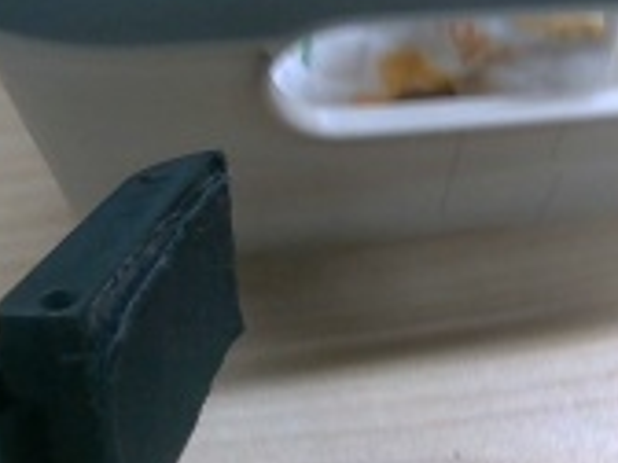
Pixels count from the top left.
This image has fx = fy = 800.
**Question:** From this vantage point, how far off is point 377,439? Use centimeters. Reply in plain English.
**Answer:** From where the picture was taken, point 377,439 is about 16.3 centimeters away.

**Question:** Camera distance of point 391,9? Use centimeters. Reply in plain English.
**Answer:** The camera sees point 391,9 at a depth of 11.1 centimeters.

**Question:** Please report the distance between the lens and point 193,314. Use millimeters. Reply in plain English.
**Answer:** Point 193,314 sits 89 millimeters from the camera.

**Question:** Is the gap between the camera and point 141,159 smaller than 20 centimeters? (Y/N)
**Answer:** Y.

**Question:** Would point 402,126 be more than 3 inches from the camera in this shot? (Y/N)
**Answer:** Y.

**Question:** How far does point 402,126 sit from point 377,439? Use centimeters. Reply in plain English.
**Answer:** A string stretched from point 377,439 to point 402,126 would measure 6.5 centimeters.

